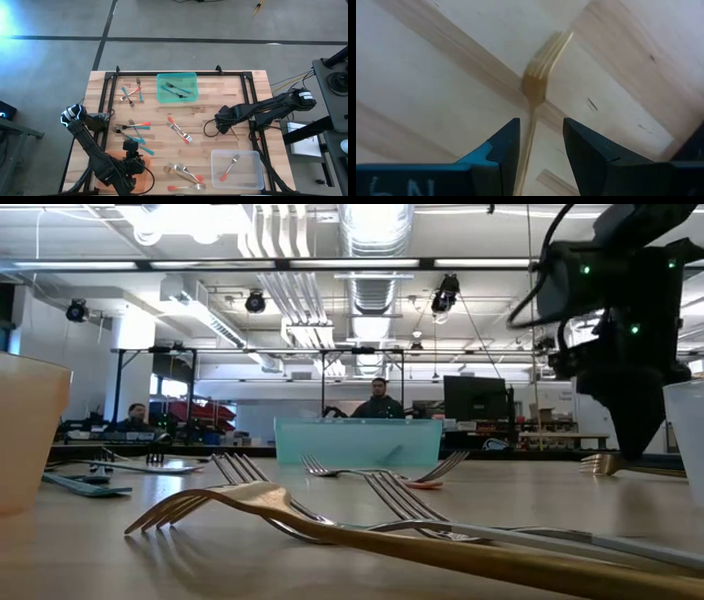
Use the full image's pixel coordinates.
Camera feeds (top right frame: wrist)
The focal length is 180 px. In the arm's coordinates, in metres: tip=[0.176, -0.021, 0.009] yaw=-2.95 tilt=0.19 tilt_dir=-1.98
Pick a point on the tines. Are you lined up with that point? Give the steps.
Tines: pixel (543, 59)
Spot straight below the gripper: (540, 116)
Error right in the picture ≈ 0.002 m
Error up in the picture ≈ 0.039 m
Picture right, in the arm's axes = (cos(yaw), sin(yaw)) = (cos(-2.95), sin(-2.95)) = (-0.982, -0.190)
Picture up, in the arm's axes = (-sin(yaw), cos(yaw)) = (0.190, -0.982)
Move = error right * picture right + error up * picture up = 0.002 * (-0.982, -0.190) + 0.039 * (0.190, -0.982) = (0.005, -0.039) m
Goal = tip + move = (0.176, -0.021) + (0.005, -0.039) = (0.181, -0.060) m
Distance to move = sqrt(0.005^2 + (-0.039)^2) = 0.039 m
Lined up (within 0.02 m)? 0.039 >= 0.02, so no
